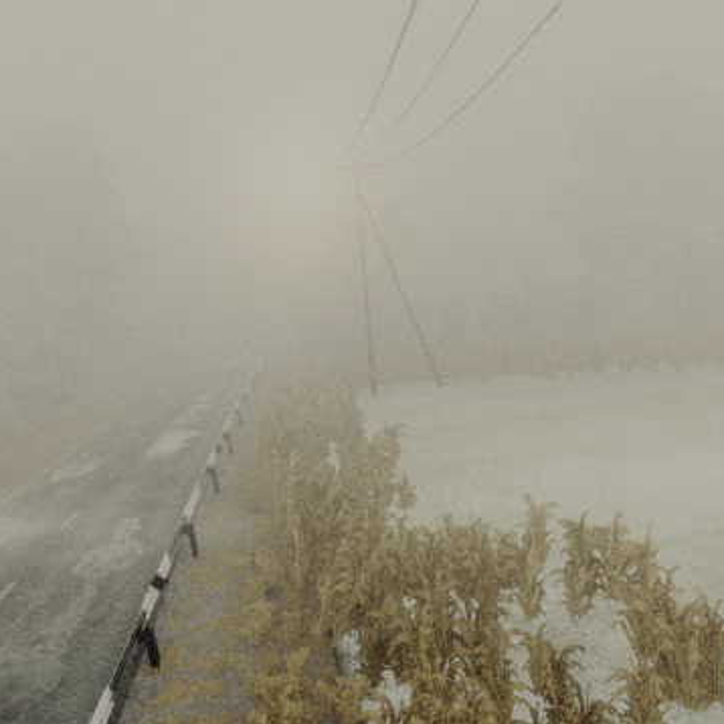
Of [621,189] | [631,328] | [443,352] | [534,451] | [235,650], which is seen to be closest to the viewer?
[235,650]

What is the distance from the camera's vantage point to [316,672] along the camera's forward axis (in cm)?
1071

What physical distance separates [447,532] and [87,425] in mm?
29931

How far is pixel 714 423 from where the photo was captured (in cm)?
2294

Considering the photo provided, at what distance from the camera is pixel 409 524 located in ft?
58.6

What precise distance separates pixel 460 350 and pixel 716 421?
19.0m

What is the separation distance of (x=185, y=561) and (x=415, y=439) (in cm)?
1272

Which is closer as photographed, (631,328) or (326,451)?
(326,451)

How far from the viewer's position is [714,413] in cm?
2410

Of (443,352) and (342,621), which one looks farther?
(443,352)

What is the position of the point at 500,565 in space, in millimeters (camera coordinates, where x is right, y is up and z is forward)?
(2715, -4026, 12585)

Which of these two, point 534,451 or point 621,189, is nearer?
point 534,451

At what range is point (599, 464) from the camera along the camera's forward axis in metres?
20.7

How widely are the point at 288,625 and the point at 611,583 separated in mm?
6059

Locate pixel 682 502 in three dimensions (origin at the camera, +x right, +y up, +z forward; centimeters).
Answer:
(832, -370, 1680)

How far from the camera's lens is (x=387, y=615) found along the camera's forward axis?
10306 millimetres

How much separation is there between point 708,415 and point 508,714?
19.2 meters

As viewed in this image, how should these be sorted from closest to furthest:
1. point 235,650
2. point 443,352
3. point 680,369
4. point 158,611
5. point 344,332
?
point 235,650, point 158,611, point 680,369, point 443,352, point 344,332

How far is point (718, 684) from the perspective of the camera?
8.97 m

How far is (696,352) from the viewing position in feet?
103
